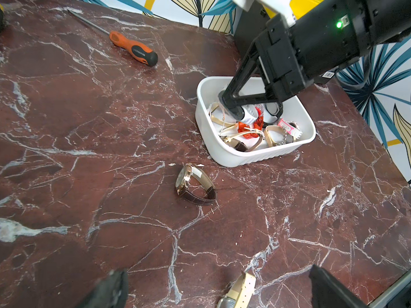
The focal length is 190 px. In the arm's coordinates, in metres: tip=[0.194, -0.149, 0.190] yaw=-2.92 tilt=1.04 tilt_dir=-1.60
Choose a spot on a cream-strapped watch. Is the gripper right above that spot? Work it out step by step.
Cream-strapped watch: at (237, 305)
Going straight down, the gripper lands at: (163, 282)
Error right in the image ~ 0.084 m
Error up in the image ~ -0.024 m
Image right, in the arm's axes = (cos(yaw), sin(yaw)) = (cos(-2.92), sin(-2.92)) = (-0.976, -0.220)
Image up, in the arm's axes = (-sin(yaw), cos(yaw)) = (0.220, -0.976)
Move = error right * image right + error up * image up = 0.084 * (-0.976, -0.220) + (-0.024) * (0.220, -0.976) = (-0.087, 0.005) m
Goal = tip + move = (0.194, -0.149) + (-0.087, 0.005) = (0.107, -0.144) m
Distance to move = sqrt((-0.087)**2 + 0.005**2) = 0.087 m
Lined up (within 0.02 m)? 0.087 >= 0.02, so no
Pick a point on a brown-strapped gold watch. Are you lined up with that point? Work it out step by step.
Brown-strapped gold watch: at (195, 185)
Going straight down, the gripper lands at: (163, 282)
Error right in the image ~ 0.034 m
Error up in the image ~ 0.133 m
Image right, in the arm's axes = (cos(yaw), sin(yaw)) = (cos(-2.92), sin(-2.92)) = (-0.976, -0.220)
Image up, in the arm's axes = (-sin(yaw), cos(yaw)) = (0.220, -0.976)
Move = error right * image right + error up * image up = 0.034 * (-0.976, -0.220) + 0.133 * (0.220, -0.976) = (-0.004, -0.137) m
Goal = tip + move = (0.194, -0.149) + (-0.004, -0.137) = (0.190, -0.286) m
Distance to move = sqrt((-0.004)**2 + (-0.137)**2) = 0.137 m
Lined up (within 0.02 m)? 0.137 >= 0.02, so no
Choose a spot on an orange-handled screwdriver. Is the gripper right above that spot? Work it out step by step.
Orange-handled screwdriver: at (132, 51)
Going straight down, the gripper lands at: (163, 282)
Error right in the image ~ -0.112 m
Error up in the image ~ 0.375 m
Image right, in the arm's axes = (cos(yaw), sin(yaw)) = (cos(-2.92), sin(-2.92)) = (-0.976, -0.220)
Image up, in the arm's axes = (-sin(yaw), cos(yaw)) = (0.220, -0.976)
Move = error right * image right + error up * image up = -0.112 * (-0.976, -0.220) + 0.375 * (0.220, -0.976) = (0.192, -0.341) m
Goal = tip + move = (0.194, -0.149) + (0.192, -0.341) = (0.386, -0.490) m
Distance to move = sqrt(0.192**2 + (-0.341)**2) = 0.391 m
Lined up (within 0.02 m)? 0.391 >= 0.02, so no
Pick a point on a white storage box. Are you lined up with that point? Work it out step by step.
White storage box: at (241, 157)
Going straight down, the gripper lands at: (163, 282)
Error right in the image ~ 0.095 m
Error up in the image ~ 0.167 m
Image right, in the arm's axes = (cos(yaw), sin(yaw)) = (cos(-2.92), sin(-2.92)) = (-0.976, -0.220)
Image up, in the arm's axes = (-sin(yaw), cos(yaw)) = (0.220, -0.976)
Move = error right * image right + error up * image up = 0.095 * (-0.976, -0.220) + 0.167 * (0.220, -0.976) = (-0.056, -0.184) m
Goal = tip + move = (0.194, -0.149) + (-0.056, -0.184) = (0.138, -0.333) m
Distance to move = sqrt((-0.056)**2 + (-0.184)**2) = 0.192 m
Lined up (within 0.02 m)? 0.192 >= 0.02, so no
